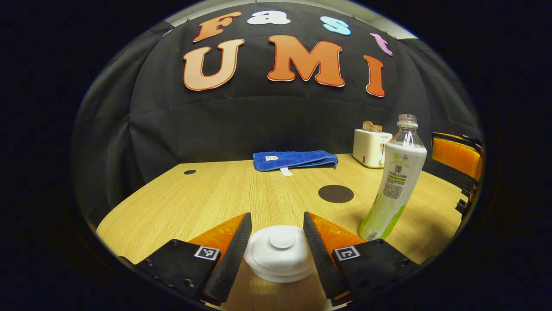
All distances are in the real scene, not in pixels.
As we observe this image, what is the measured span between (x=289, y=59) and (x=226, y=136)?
1.653 ft

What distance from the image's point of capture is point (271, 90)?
53.9 cm

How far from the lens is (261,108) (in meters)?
0.57

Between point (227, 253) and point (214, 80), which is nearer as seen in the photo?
point (227, 253)

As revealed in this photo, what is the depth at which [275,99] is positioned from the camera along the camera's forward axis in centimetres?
55.9

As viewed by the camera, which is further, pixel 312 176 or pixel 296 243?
pixel 312 176

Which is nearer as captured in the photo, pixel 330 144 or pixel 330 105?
pixel 330 105

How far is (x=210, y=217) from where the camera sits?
0.829 feet

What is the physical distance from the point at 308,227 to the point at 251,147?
0.57 metres

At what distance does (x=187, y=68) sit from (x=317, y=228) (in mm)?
805

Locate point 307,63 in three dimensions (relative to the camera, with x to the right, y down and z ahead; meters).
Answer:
(0.140, -0.486, 0.474)

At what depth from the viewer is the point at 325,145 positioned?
2.143 ft

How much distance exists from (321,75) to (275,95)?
0.24 metres

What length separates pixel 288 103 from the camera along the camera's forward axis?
56.7cm

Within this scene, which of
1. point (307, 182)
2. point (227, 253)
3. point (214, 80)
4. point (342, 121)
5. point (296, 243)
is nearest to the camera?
point (227, 253)

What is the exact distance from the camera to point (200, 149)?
614mm

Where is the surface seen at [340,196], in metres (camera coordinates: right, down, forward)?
(0.165, 0.113, 0.319)

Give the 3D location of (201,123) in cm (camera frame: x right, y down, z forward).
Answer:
(-35.4, -18.5, 56.2)

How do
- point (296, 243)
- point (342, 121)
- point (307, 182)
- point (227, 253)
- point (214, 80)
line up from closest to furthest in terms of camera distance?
point (227, 253), point (296, 243), point (307, 182), point (214, 80), point (342, 121)

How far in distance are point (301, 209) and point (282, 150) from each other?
1.367 ft

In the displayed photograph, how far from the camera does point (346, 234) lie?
3.40 inches

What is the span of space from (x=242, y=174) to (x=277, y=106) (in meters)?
0.36

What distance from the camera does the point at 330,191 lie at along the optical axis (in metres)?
0.35
